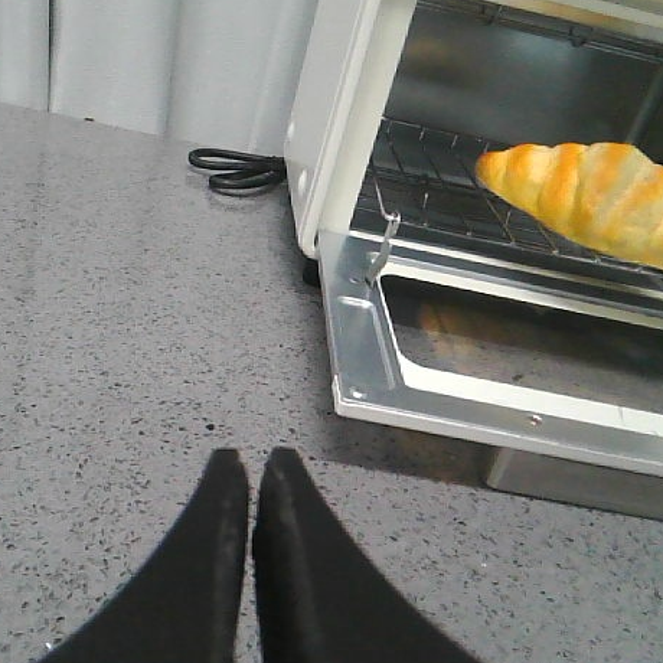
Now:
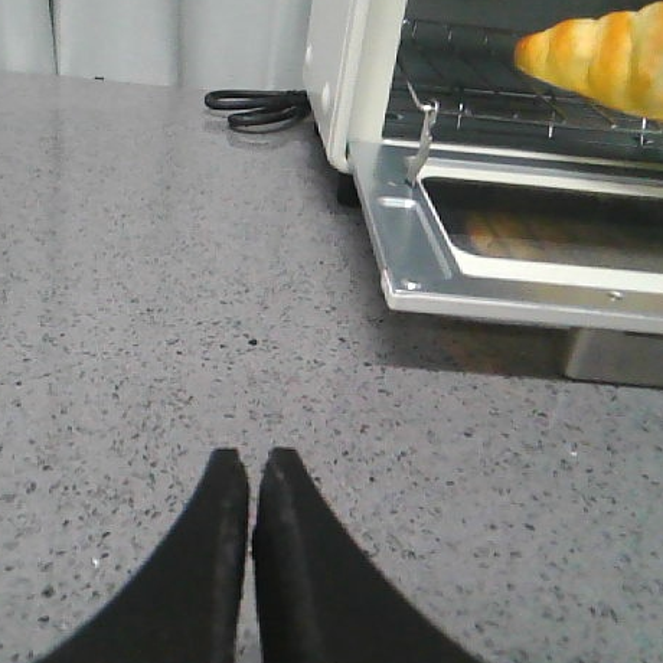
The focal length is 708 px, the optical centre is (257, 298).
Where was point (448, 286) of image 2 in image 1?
[391, 397]
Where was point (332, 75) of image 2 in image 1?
[310, 164]
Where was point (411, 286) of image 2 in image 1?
[357, 395]
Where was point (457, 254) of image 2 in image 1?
[403, 362]
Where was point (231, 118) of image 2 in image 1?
[211, 179]
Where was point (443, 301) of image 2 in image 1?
[384, 413]
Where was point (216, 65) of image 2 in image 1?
[203, 119]
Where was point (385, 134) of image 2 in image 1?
[353, 224]
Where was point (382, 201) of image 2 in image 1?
[342, 299]
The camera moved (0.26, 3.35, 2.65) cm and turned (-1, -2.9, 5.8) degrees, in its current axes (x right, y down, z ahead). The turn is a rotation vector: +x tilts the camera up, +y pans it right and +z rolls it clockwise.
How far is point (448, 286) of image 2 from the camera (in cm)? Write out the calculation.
In image 1: (391, 397)
Lens distortion: small
Corrected for the turn = (391, 397) rotated by (1, 2.9, -5.8) degrees = (437, 370)
Disparity in y = 370 − 286 = 84 px
Pixels from centre = 370 − 298 = 72 px
Depth = (focal length × move down − pixels from centre × move ahead) / disparity = (708 × 3.35 − 72 × 2.65) / 84 = (2371.8 − 190.8) / 84 = 2181 / 84 = 26.0 cm
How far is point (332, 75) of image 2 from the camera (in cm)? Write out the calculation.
In image 1: (310, 164)
Lens distortion: small
Corrected for the turn = (310, 164) rotated by (1, 2.9, -5.8) degrees = (332, 144)
Disparity in y = 144 − 75 = 69 px
Pixels from centre = 144 − 298 = -154 px
Depth = (focal length × move down − pixels from centre × move ahead) / disparity = (708 × 3.35 − (-154) × 2.65) / 69 = (2371.8 − (-408.1)) / 69 = 2779.9 / 69 = 40.3 cm
